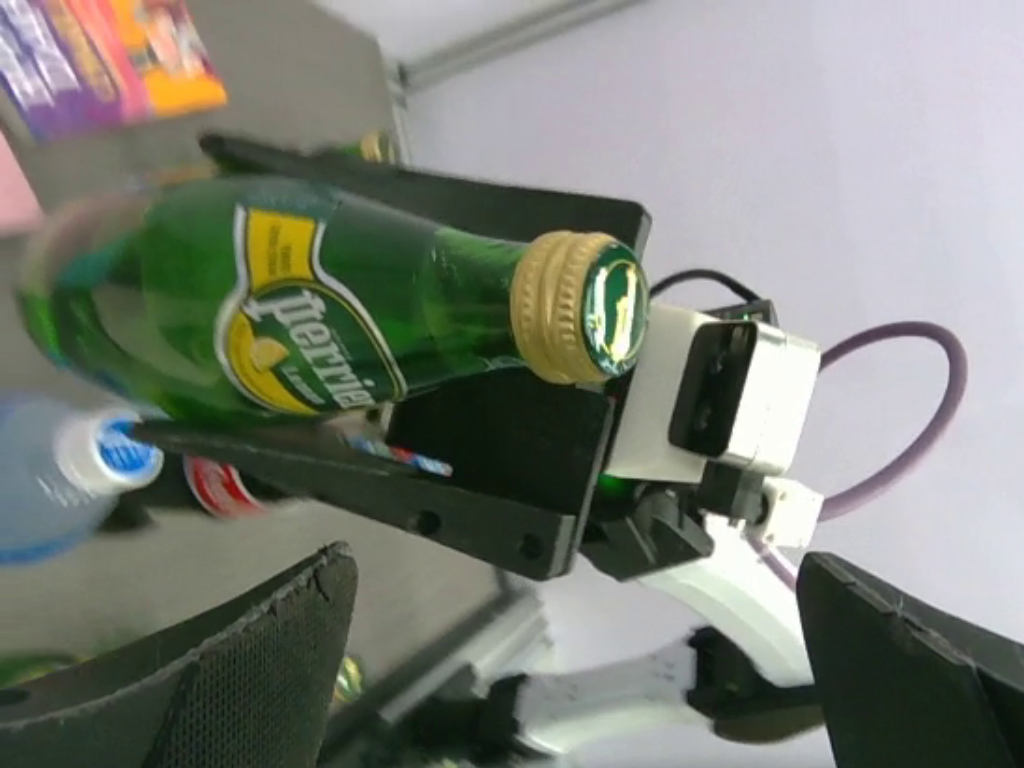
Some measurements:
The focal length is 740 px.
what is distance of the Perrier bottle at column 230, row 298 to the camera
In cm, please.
16.4 cm

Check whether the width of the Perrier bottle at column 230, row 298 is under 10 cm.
Yes

